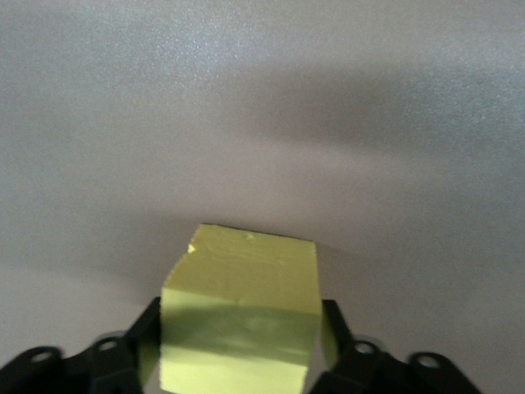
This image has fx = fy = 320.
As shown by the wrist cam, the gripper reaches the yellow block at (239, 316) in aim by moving up.
